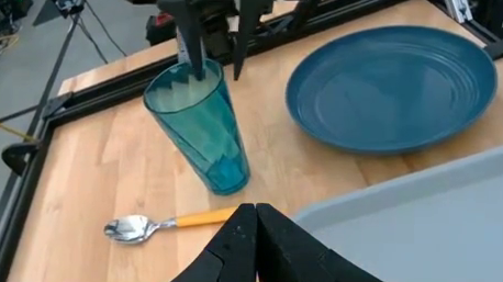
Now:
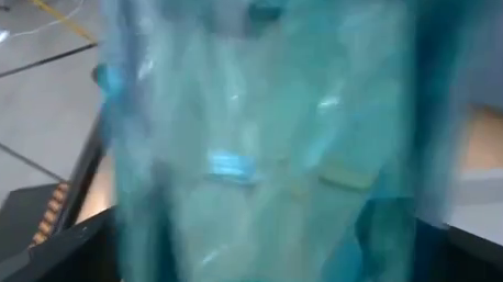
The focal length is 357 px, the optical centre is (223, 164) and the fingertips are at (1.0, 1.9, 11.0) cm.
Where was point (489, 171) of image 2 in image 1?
[347, 195]
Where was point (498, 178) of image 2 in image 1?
[353, 199]
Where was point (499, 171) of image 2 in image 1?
[353, 194]
